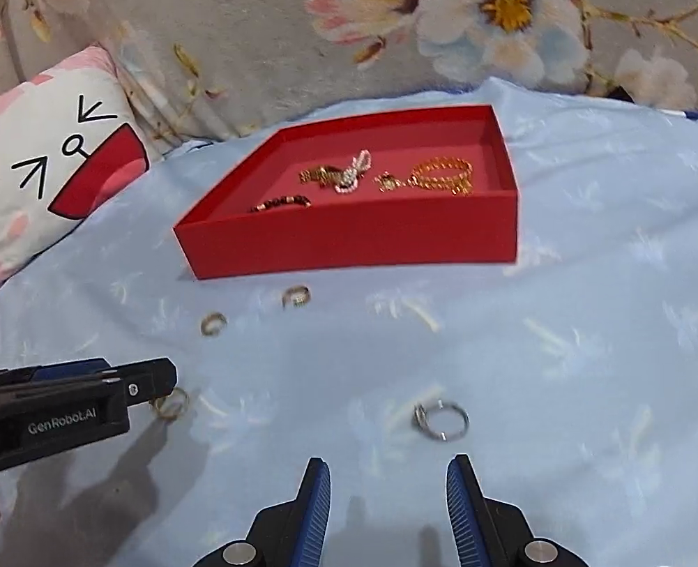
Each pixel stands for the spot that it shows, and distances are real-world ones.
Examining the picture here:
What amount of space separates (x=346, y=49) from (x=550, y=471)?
1.945 feet

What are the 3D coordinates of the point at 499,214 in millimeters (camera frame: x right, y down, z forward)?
(88, -44, 246)

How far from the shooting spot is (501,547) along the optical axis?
6.8cm

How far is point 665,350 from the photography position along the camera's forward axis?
0.179 m

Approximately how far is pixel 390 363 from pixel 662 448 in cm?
13.7

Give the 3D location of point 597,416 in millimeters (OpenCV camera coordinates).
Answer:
(109, 55, 159)

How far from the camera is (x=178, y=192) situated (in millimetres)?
520

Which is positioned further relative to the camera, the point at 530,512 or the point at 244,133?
the point at 244,133

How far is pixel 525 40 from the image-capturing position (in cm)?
47.9

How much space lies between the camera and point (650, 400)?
15.7 centimetres

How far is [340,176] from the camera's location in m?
0.416

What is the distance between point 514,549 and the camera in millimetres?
67

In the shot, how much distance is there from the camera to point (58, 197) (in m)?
0.545

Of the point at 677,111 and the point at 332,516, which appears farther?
the point at 677,111

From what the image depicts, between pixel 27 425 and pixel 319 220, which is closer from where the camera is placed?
pixel 27 425

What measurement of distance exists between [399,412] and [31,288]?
50.8 centimetres

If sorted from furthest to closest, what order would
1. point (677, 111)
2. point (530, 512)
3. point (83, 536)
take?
point (677, 111)
point (83, 536)
point (530, 512)

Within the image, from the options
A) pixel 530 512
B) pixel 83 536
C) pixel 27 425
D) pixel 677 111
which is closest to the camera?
pixel 27 425

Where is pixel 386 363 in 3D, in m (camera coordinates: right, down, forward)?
(0.019, 0.040, 0.215)

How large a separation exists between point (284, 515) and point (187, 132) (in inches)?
29.85

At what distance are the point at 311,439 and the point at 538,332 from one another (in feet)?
0.421

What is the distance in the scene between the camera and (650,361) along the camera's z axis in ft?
0.578

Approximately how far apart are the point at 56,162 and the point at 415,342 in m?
0.622
